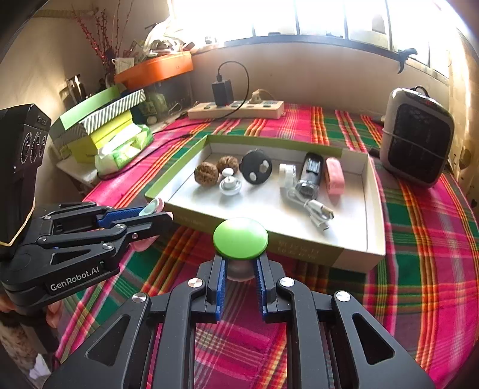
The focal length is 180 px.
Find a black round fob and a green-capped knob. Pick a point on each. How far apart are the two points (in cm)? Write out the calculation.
Black round fob: pixel (255, 165), depth ~ 21.7 cm
Green-capped knob: pixel (240, 238), depth ~ 10.6 cm
Gap in the image plane ~ 6.7 cm
Depth gap = 21.7 - 10.6 = 11.1 cm
Distance = sqrt(gap in the image plane**2 + depth gap**2) = sqrt(6.7**2 + 11.1**2) = 13.0 cm
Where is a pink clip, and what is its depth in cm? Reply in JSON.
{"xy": [335, 177], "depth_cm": 18.2}
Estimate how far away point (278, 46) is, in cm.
38.0
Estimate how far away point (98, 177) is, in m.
0.322
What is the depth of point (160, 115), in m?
0.508
